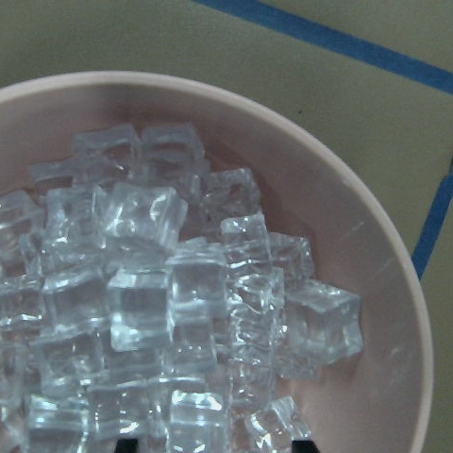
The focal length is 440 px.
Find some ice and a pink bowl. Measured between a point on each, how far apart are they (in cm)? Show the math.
Ice: at (142, 326), depth ≈ 15.8 cm
Pink bowl: at (368, 401), depth ≈ 16.3 cm
Difference in the image plane ≈ 9.0 cm
Depth difference = 16.3 - 15.8 = 0.5 cm
Distance = √(difference in the image plane² + depth difference²) = √(9.0² + 0.5²) = 9.0 cm
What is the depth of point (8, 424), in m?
0.190
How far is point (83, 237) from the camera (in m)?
0.162
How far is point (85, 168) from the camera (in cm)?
16.6
